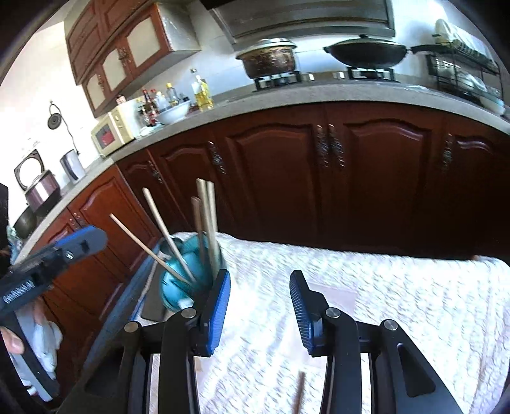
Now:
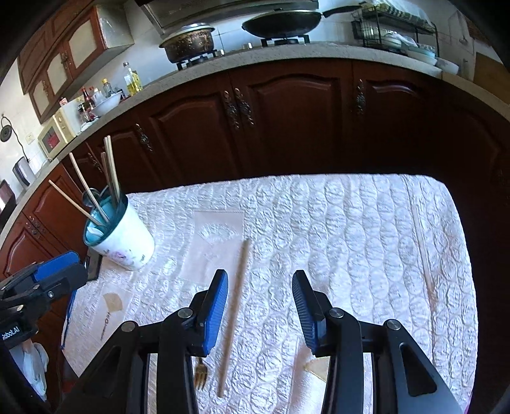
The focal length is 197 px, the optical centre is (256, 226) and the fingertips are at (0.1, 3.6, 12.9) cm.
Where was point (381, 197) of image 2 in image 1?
[471, 289]
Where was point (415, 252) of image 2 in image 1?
[480, 339]
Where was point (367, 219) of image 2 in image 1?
[457, 310]
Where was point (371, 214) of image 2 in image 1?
[461, 306]
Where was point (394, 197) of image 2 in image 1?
[479, 289]
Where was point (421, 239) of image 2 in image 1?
[487, 328]
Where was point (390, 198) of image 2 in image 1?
[476, 290]
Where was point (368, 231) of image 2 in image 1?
[455, 320]
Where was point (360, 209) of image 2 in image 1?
[454, 301]
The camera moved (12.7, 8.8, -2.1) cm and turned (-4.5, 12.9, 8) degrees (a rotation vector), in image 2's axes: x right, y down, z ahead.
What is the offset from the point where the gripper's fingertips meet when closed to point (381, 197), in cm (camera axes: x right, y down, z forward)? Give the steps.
Match in image 1: (471, 289)
Lens distortion: too large to triangulate
Depth ≈ 26.7 cm
Right of the camera ≈ 20.0 cm
Down from the camera ≈ -4.7 cm
Offset = (right, down, depth) - fingertips = (20.0, -4.7, 26.7) - (0.1, 3.6, 12.9) = (19.9, -8.3, 13.8) cm
Is that point where the fingertips would close? no
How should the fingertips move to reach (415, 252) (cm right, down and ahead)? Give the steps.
Match in image 1: (480, 339)
Lens distortion: too large to triangulate
Depth ≈ 22.1 cm
Right of the camera ≈ 23.7 cm
Down from the camera ≈ 3.8 cm
Offset = (right, down, depth) - fingertips = (23.7, 3.8, 22.1) - (0.1, 3.6, 12.9) = (23.6, 0.2, 9.2) cm
Is that point where the fingertips would close? no
